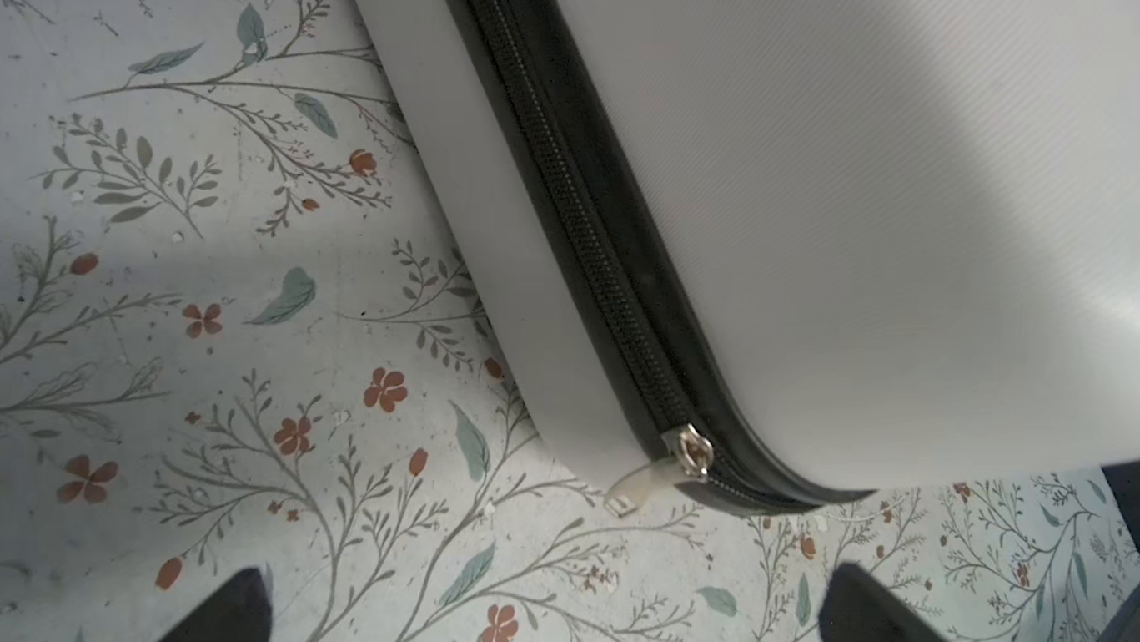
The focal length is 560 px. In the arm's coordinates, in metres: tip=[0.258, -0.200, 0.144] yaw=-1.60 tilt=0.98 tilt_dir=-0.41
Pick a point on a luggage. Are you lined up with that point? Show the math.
Luggage: pixel (841, 97)
Spot straight below the gripper: (357, 573)
Error right in the image ≈ 0.036 m
Error up in the image ≈ 0.078 m
Image right, in the arm's axes = (cos(yaw), sin(yaw)) = (cos(-1.60), sin(-1.60)) = (-0.029, -1.000)
Image up, in the arm's axes = (-sin(yaw), cos(yaw)) = (1.000, -0.029)
Move = error right × image right + error up × image up = 0.036 × (-0.029, -1.000) + 0.078 × (1.000, -0.029) = (0.077, -0.038) m
Target = tip + move = (0.258, -0.200) + (0.077, -0.038) = (0.335, -0.238) m
Length of the move = √(0.077² + (-0.038)²) = 0.086 m
Lined up (within 0.02 m)? 0.086 ≥ 0.02, so no
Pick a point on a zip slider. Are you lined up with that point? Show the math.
Zip slider: pixel (686, 466)
Spot straight below the gripper: (357, 573)
Error right in the image ≈ 0.060 m
Error up in the image ≈ 0.027 m
Image right, in the arm's axes = (cos(yaw), sin(yaw)) = (cos(-1.60), sin(-1.60)) = (-0.029, -1.000)
Image up, in the arm's axes = (-sin(yaw), cos(yaw)) = (1.000, -0.029)
Move = error right × image right + error up × image up = 0.060 × (-0.029, -1.000) + 0.027 × (1.000, -0.029) = (0.025, -0.061) m
Target = tip + move = (0.258, -0.200) + (0.025, -0.061) = (0.283, -0.261) m
Length of the move = √(0.025² + (-0.061)²) = 0.066 m
Lined up (within 0.02 m)? 0.066 ≥ 0.02, so no
